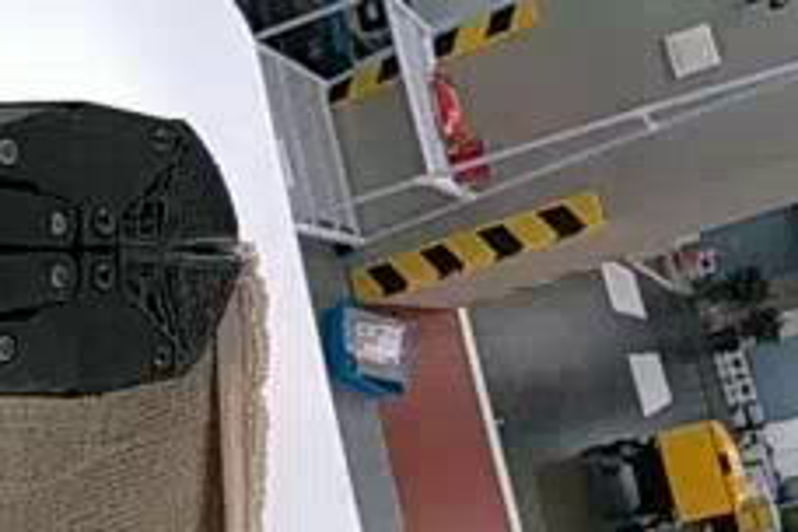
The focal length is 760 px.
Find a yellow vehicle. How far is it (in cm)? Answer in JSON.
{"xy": [666, 481], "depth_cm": 460.7}
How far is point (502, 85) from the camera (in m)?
2.240
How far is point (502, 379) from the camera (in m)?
3.451
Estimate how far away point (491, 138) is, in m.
2.229
